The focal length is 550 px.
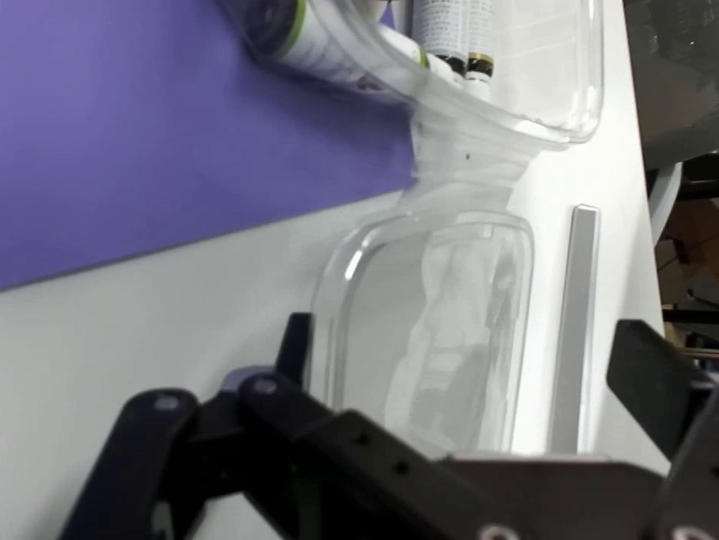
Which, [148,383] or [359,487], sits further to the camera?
[148,383]

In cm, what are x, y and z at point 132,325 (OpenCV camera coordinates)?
(-6.1, 1.5, 14.9)

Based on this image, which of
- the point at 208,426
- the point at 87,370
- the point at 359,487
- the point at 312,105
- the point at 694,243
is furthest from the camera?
the point at 694,243

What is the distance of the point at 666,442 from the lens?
0.429ft

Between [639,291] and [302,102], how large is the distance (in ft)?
1.36

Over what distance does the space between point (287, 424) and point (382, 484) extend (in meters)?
0.03

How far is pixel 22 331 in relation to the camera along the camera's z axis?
0.424ft

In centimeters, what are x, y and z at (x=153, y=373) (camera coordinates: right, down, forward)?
(-5.7, 2.9, 15.3)

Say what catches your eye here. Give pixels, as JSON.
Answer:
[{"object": "transparent lid", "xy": [421, 322]}]

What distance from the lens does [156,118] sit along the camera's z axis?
15.3 cm

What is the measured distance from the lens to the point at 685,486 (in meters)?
0.08

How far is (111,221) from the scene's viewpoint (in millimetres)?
143

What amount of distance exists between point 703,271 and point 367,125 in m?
2.35

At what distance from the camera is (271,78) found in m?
0.18

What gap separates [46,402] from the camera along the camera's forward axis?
0.13 metres

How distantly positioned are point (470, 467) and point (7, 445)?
10.6 cm

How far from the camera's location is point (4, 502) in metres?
0.13

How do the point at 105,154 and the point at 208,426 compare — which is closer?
the point at 208,426
